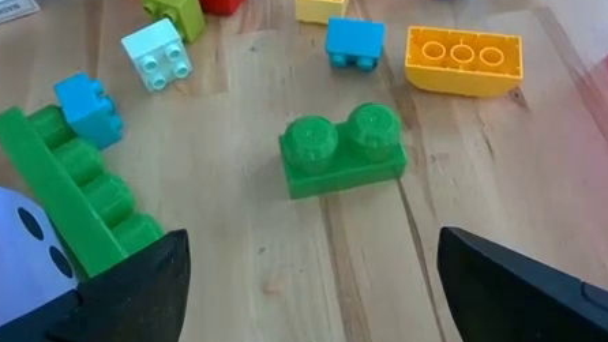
1. Is less or more of the long green brick at pixel 74,195 found on the photo's right half than on its left half?
Less
2. Sweeping the gripper from the image's left edge toward its right edge, which object does it meet first, the yellow brick at pixel 464,59 or the green two-stud brick at pixel 342,150?
The green two-stud brick
3. Suppose the long green brick at pixel 74,195 gets carried past the yellow brick at pixel 464,59 to its far side. Would it go right or left across the image?
Right
